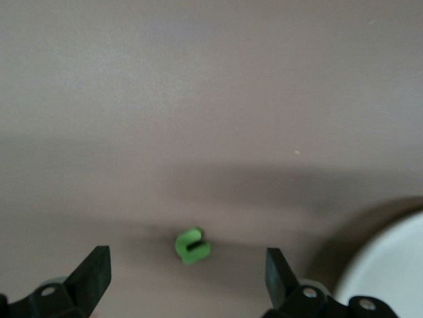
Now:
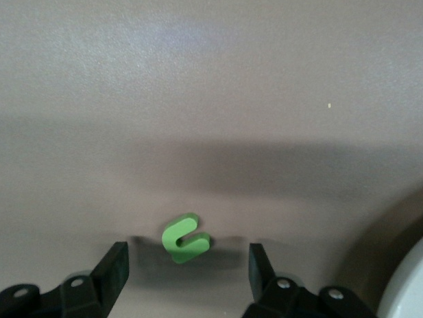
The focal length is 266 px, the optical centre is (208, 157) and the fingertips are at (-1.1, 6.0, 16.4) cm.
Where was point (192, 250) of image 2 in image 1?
[197, 254]
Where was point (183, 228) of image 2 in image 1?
[190, 237]
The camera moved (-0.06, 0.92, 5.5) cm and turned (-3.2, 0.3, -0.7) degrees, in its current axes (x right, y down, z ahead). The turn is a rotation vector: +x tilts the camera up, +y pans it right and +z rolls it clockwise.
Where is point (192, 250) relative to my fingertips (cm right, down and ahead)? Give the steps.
Same point in image 1: (197, 254)
Lens distortion: small
Corrected for the turn = (197, 254) rotated by (3.2, -0.3, 0.7) degrees = (195, 237)
Disparity in y = 237 − 250 = -13 px
Pixels from centre = 237 − 157 = 80 px
Depth = (focal length × move down − pixels from centre × move ahead) ÷ disparity = (266 × 0.92 − 80 × 5.5) ÷ (-13) = (244.72 − 440) ÷ (-13) = -195.28 ÷ (-13) = 15.0 cm
Right of the camera = (x − centre x) × depth ÷ focal length = (192 − 208) × 15.0 ÷ 266 = -0.9 cm
Down from the camera = (y − centre y) × depth ÷ focal length = (250 − 157) × 15.0 ÷ 266 = 5.2 cm
From the fingertips = (right, down, depth) − fingertips = (-0.9, 5.2, 15.0) − (-1.1, 6.0, 16.4) = (0.2, -0.8, -1.4) cm
Would the fingertips close on that exact spot? yes
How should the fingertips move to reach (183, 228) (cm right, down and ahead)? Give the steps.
Same point in image 1: (190, 237)
Lens distortion: small
Corrected for the turn = (190, 237) rotated by (3.2, -0.3, 0.7) degrees = (188, 221)
Disparity in y = 221 − 228 = -7 px, too small to triangulate
Estimated depth ≈ 15.1 cm
Right of the camera = (x − centre x) × depth ÷ focal length = (183 − 208) × 15.1 ÷ 266 = -1.4 cm
Down from the camera = (y − centre y) × depth ÷ focal length = (228 − 157) × 15.1 ÷ 266 = 4.0 cm
From the fingertips = (right, down, depth) − fingertips = (-1.4, 4.0, 15.1) − (-1.1, 6.0, 16.4) = (-0.3, -2.0, -1.3) cm
Would the fingertips close on that exact spot? no
